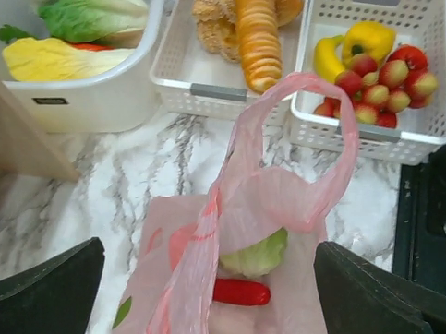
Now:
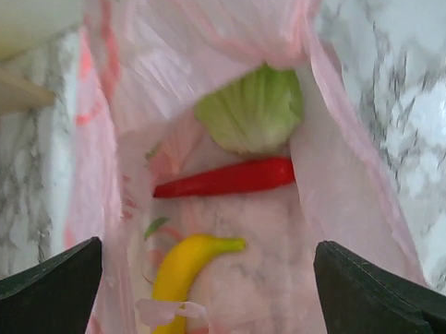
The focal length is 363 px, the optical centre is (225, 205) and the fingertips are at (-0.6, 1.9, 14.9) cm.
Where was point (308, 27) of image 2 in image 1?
[319, 220]
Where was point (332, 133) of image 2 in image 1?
[305, 276]
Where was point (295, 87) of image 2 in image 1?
[285, 241]
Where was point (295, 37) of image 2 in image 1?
[311, 222]
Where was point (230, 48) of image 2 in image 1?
[271, 214]
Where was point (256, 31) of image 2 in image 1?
[289, 211]
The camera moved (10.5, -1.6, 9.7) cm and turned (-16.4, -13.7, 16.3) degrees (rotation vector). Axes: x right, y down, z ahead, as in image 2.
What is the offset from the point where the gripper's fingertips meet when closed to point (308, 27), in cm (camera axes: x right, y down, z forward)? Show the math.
Same point in image 1: (319, 220)
Lens distortion: small
Without the rotation = (319, 220) rotated by (16.4, 13.7, -16.3) degrees = (410, 66)
Shift in x = 410 − 308 = 102 px
Pixels from centre = 410 − 225 = 185 px
Depth = (focal length × move right − pixels from centre × move ahead) ÷ shift = (363 × 10.5 − 185 × 9.7) ÷ 102 = (3811.5 − 1794.5) ÷ 102 = 2017 ÷ 102 = 19.8 cm
Right of the camera = (x − centre x) × depth ÷ focal length = (308 − 225) × 19.8 ÷ 363 = 4.5 cm
Down from the camera = (y − centre y) × depth ÷ focal length = (27 − 205) × 19.8 ÷ 363 = -9.7 cm
From the fingertips = (right, down, depth) − fingertips = (4.5, -9.7, 19.8) − (-0.6, 1.9, 14.9) = (5.1, -11.6, 4.9) cm
If I closed now, would that point be between the fingertips? no
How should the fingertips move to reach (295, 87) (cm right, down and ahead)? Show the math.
Same point in image 1: (285, 241)
Lens distortion: small
Without the rotation = (285, 241) rotated by (16.4, 13.7, -16.3) degrees = (374, 102)
Shift in x = 374 − 295 = 79 px
Pixels from centre = 374 − 225 = 149 px
Depth = (focal length × move right − pixels from centre × move ahead) ÷ shift = (363 × 10.5 − 149 × 9.7) ÷ 79 = (3811.5 − 1445.3) ÷ 79 = 2366.2 ÷ 79 = 30.0 cm
Right of the camera = (x − centre x) × depth ÷ focal length = (295 − 225) × 30.0 ÷ 363 = 5.8 cm
Down from the camera = (y − centre y) × depth ÷ focal length = (87 − 205) × 30.0 ÷ 363 = -9.8 cm
From the fingertips = (right, down, depth) − fingertips = (5.8, -9.8, 30.0) − (-0.6, 1.9, 14.9) = (6.4, -11.7, 15.1) cm
If I closed now, would that point be between the fingertips? no
